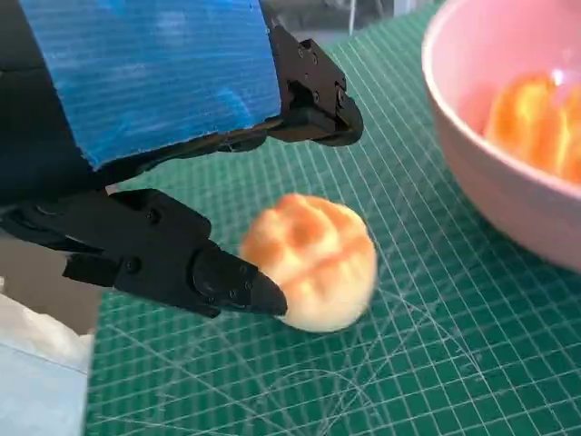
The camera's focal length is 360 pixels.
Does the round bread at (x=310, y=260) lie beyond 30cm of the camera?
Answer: no
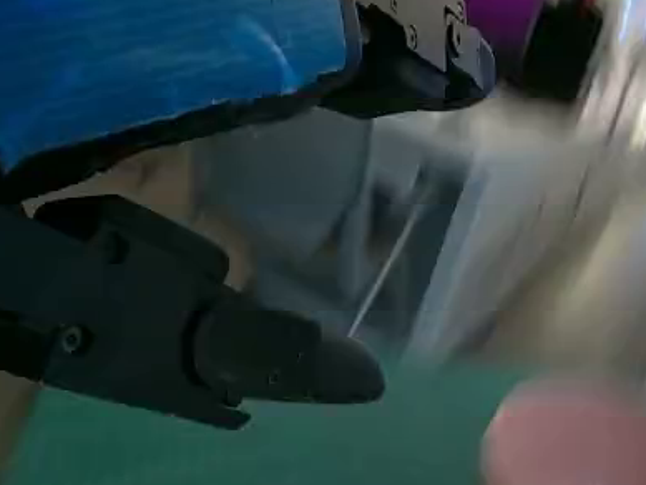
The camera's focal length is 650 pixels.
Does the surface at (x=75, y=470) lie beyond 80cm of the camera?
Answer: no
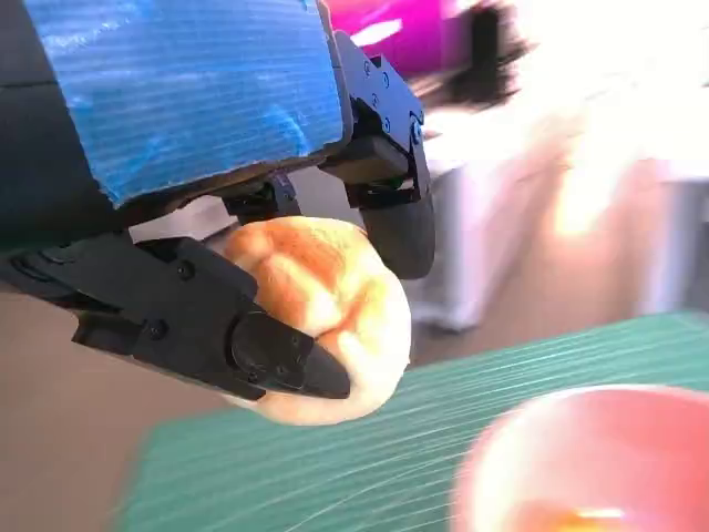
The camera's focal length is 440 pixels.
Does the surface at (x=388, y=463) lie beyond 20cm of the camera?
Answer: yes
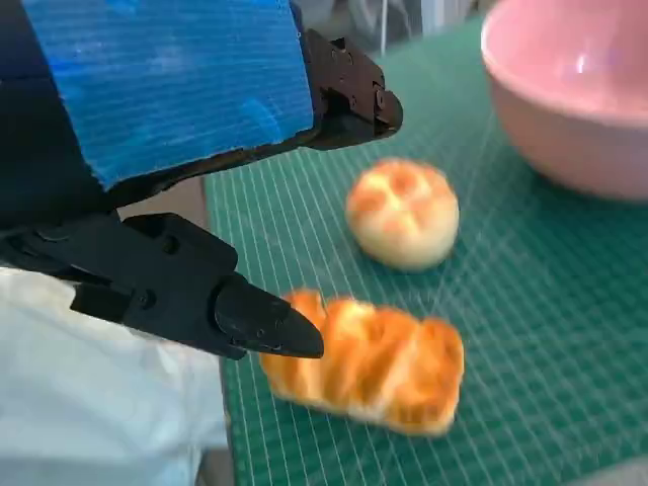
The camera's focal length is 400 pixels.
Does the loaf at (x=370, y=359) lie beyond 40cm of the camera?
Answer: no
